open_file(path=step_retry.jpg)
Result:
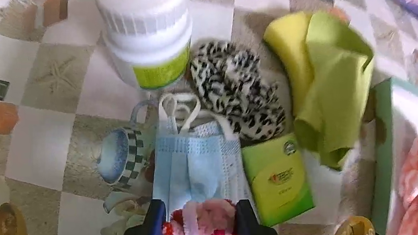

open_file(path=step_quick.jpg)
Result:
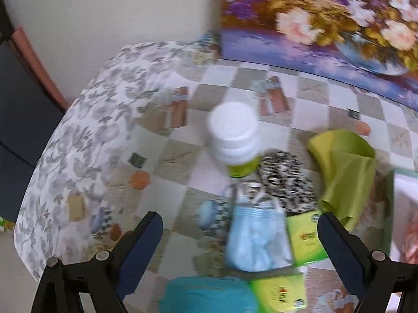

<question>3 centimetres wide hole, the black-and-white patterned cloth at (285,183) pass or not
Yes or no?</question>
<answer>No.</answer>
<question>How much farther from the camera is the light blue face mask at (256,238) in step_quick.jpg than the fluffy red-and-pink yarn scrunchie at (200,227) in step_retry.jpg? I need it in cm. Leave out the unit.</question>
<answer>11.6</answer>
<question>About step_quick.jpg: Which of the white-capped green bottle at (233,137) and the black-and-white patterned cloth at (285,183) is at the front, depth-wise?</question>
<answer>white-capped green bottle</answer>
